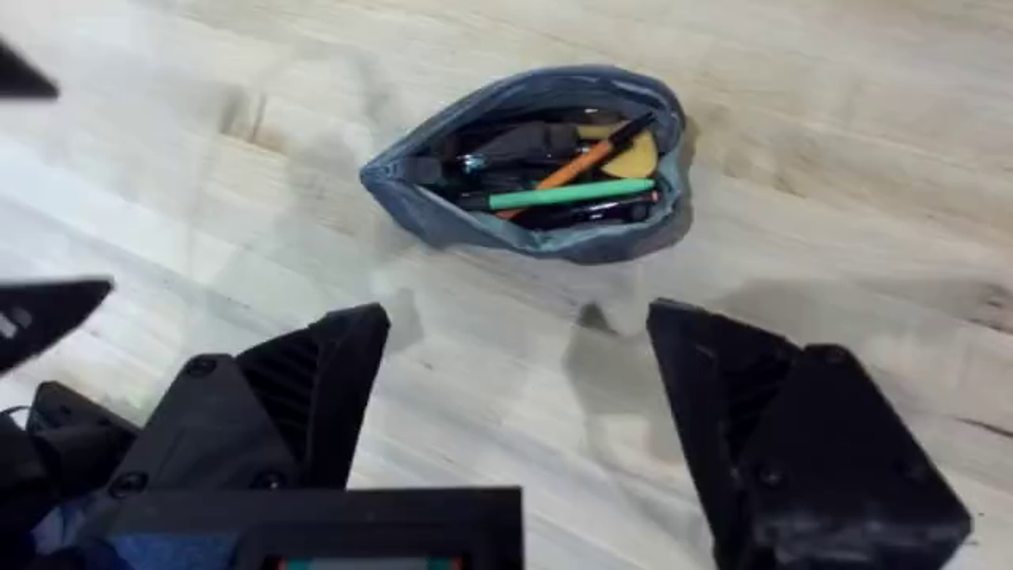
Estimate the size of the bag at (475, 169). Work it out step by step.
Physical size ~ 21.4 cm
Endpoints: (361, 174), (677, 161)
Size in the image = sqrt((677 - 361)**2 + (174 - 161)**2) = 316 px
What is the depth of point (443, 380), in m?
0.461
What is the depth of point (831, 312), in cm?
38.4
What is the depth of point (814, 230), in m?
0.389
